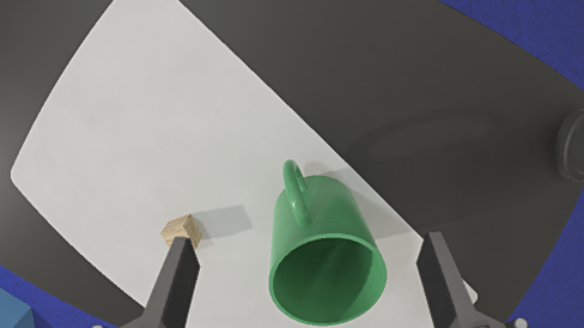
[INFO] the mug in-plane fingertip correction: 1.7cm to the right; 15.3cm down
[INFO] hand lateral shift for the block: 11.6cm to the left
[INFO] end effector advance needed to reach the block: 12.5cm
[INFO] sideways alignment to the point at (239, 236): 6.6cm to the left
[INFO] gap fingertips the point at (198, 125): 20.9cm
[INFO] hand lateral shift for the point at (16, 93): 32.7cm to the left
